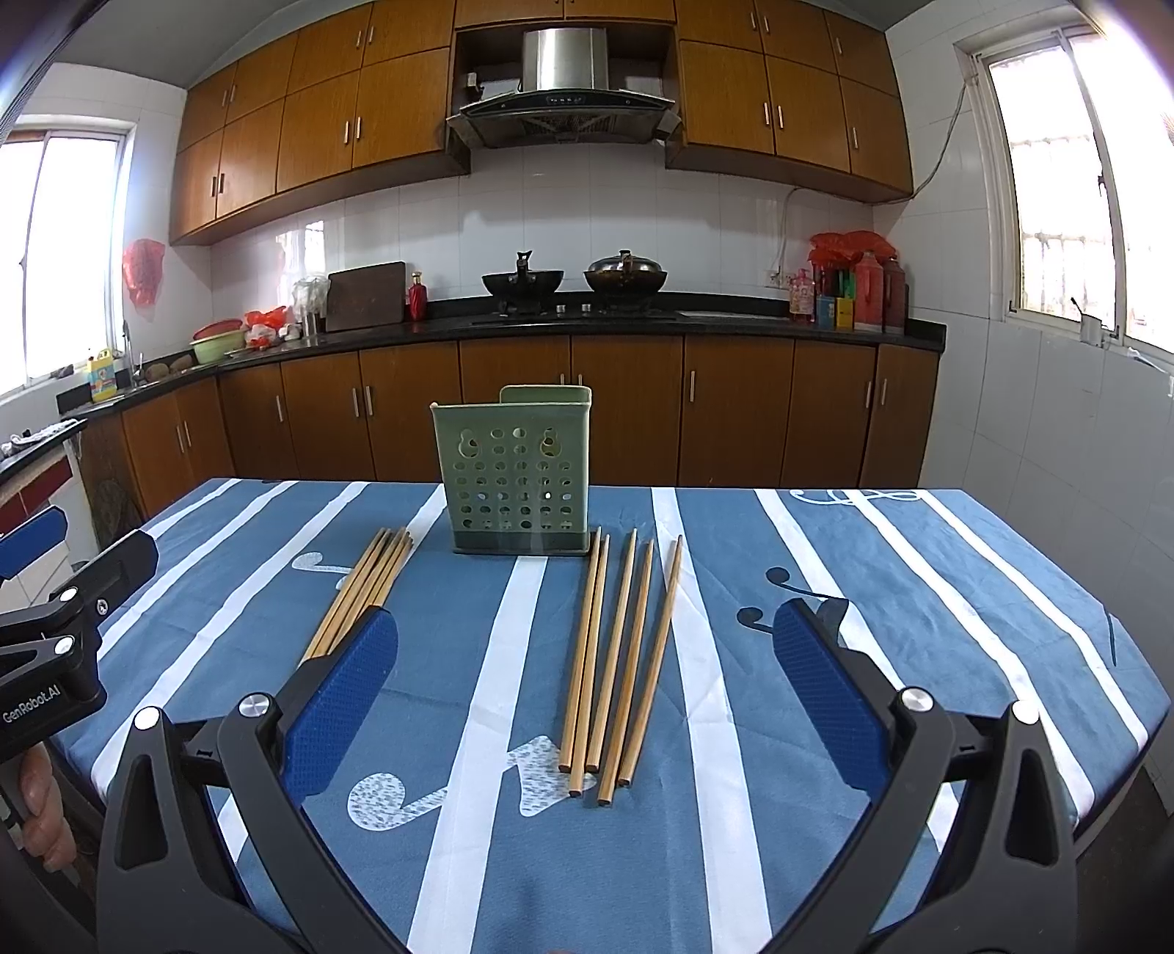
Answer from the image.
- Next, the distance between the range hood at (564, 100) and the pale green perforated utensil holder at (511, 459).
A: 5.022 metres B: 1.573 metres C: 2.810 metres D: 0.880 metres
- B
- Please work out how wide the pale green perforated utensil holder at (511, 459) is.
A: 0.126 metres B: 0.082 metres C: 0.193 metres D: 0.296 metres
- A
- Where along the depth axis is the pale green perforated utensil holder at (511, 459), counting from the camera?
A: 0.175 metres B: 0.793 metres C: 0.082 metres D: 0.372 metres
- D
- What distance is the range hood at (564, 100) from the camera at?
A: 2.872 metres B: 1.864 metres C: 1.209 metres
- C
